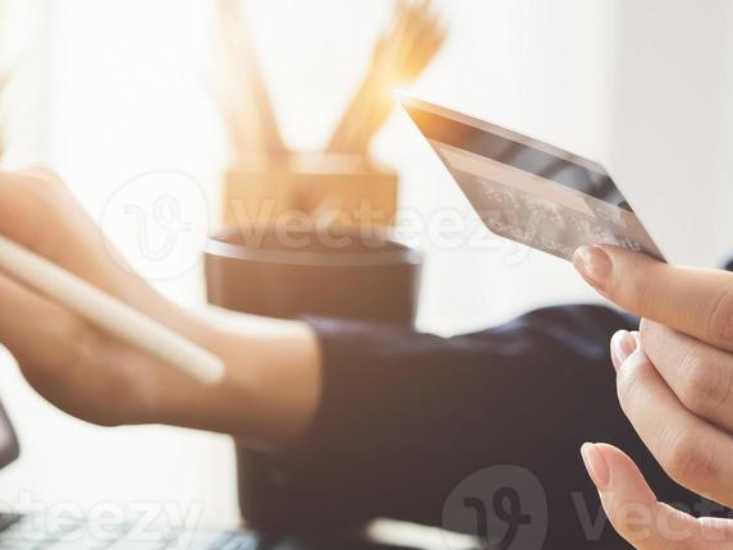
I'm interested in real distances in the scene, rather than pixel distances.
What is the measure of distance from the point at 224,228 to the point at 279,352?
7.3 inches

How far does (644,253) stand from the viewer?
48cm

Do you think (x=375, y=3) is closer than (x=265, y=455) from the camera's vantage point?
No

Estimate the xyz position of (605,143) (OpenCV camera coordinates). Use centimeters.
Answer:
(31, -17, 202)

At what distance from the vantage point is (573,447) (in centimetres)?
80

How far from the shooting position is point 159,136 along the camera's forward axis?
1.82 meters

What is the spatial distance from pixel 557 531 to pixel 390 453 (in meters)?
0.09

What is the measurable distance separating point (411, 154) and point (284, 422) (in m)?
1.20

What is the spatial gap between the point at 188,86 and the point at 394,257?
949 mm

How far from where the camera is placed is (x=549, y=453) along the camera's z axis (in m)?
0.80

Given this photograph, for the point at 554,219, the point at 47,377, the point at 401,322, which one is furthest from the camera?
the point at 401,322

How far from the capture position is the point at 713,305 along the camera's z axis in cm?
47

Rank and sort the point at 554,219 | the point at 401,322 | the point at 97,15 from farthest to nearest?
the point at 97,15
the point at 401,322
the point at 554,219

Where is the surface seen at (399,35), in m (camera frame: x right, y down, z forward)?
(0.02, -0.16, 1.05)

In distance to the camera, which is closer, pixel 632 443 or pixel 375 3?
pixel 632 443

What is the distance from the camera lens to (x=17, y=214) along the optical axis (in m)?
0.75

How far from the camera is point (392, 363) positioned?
79 centimetres

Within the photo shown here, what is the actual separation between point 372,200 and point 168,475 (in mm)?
228

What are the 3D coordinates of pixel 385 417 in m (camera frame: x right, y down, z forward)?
(0.01, 0.07, 0.79)

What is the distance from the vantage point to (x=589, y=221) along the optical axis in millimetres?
474

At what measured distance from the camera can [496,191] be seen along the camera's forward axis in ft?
1.53

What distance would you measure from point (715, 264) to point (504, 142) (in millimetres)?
1500
